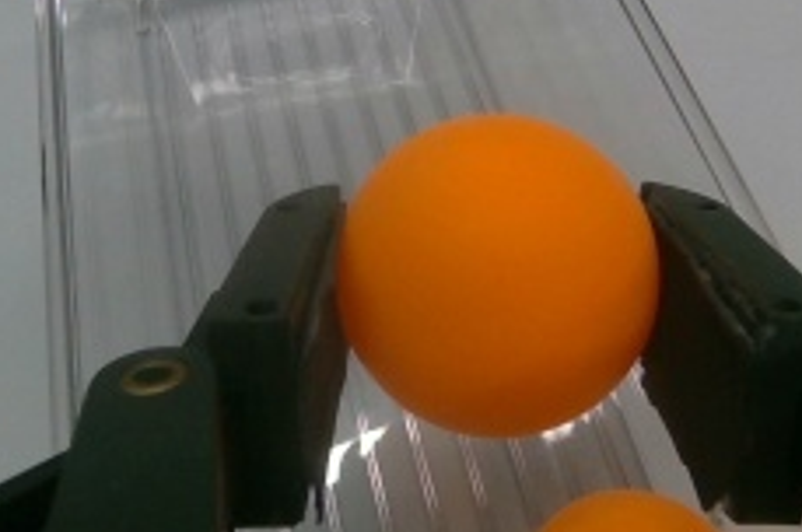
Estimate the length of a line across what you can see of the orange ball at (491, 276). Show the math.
Actual size ≈ 3.6 cm
Edges: (337, 276), (660, 276)
Size in the image = 660 - 337 = 323 px
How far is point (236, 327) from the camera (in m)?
0.071
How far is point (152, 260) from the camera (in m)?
0.183
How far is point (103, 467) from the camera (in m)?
0.057
